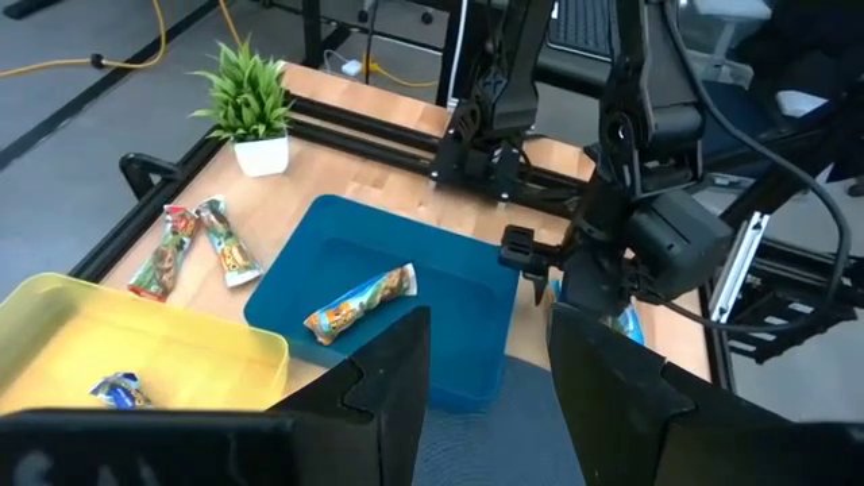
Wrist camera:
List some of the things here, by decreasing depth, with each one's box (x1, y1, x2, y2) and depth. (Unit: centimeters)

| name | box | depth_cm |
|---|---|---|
| blue plastic tray | [244, 196, 518, 410] | 56.3 |
| green potted plant | [190, 39, 290, 177] | 51.8 |
| snack bar wrapper | [196, 196, 262, 288] | 50.2 |
| snack bar wrapper | [127, 205, 198, 301] | 47.4 |
| snack bar wrapper | [304, 263, 417, 346] | 46.9 |
| yellow plastic tray | [0, 274, 289, 413] | 43.7 |
| snack bar wrapper | [90, 371, 153, 409] | 39.2 |

